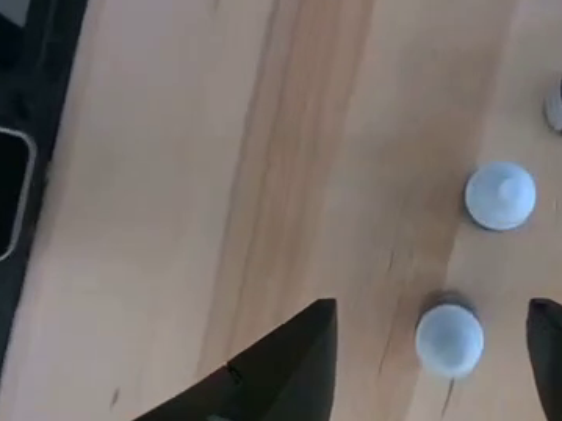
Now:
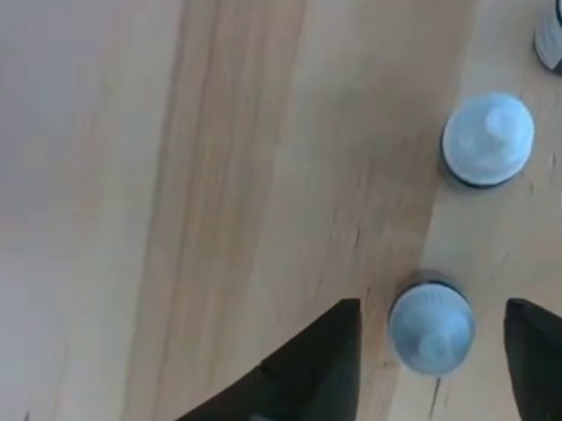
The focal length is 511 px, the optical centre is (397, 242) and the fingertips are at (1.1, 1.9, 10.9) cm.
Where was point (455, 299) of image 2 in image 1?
[470, 318]
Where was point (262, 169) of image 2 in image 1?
[314, 205]
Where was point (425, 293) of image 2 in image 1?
[445, 312]
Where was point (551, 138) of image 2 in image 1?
[556, 186]
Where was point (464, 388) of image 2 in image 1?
[474, 392]
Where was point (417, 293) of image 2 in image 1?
[438, 312]
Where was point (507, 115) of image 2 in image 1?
[516, 186]
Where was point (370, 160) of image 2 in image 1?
[404, 199]
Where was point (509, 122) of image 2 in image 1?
[517, 192]
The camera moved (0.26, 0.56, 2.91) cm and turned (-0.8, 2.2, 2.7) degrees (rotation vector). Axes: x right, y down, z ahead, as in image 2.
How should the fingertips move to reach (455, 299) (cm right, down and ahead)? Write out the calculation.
Same point in image 1: (470, 318)
Lens distortion: small
Corrected for the turn = (470, 318) rotated by (0.8, -2.2, -2.7) degrees = (453, 307)
Disparity in y = 307 - 299 = 8 px, too small to triangulate
Depth by eye ≈ 9.9 cm
Right of the camera = (x - centre x) * depth / focal length = (455 - 397) * 9.9 / 511 = 1.1 cm
Down from the camera = (y - centre y) * depth / focal length = (299 - 242) * 9.9 / 511 = 1.1 cm
From the fingertips = (right, down, depth) - fingertips = (1.1, 1.1, 9.9) - (1.1, 1.9, 10.9) = (0.0, -0.8, -1.0) cm
Between the fingers? maybe
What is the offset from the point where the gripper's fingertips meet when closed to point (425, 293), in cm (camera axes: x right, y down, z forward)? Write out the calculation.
Same point in image 1: (445, 312)
Lens distortion: small
Corrected for the turn = (445, 312) rotated by (0.8, -2.2, -2.7) degrees = (428, 303)
Disparity in y = 303 - 293 = 10 px
Pixels from centre = 303 - 242 = 61 px
Depth = (focal length * move down - pixels from centre * move ahead) / disparity = (511 * 0.56 - 61 * 2.91) / 10 = (286.16 - 177.51) / 10 = 108.65 / 10 = 10.9 cm
Right of the camera = (x - centre x) * depth / focal length = (425 - 397) * 10.9 / 511 = 0.6 cm
Down from the camera = (y - centre y) * depth / focal length = (293 - 242) * 10.9 / 511 = 1.1 cm
From the fingertips = (right, down, depth) - fingertips = (0.6, 1.1, 10.9) - (1.1, 1.9, 10.9) = (-0.5, -0.8, 0.0) cm
Between the fingers? yes
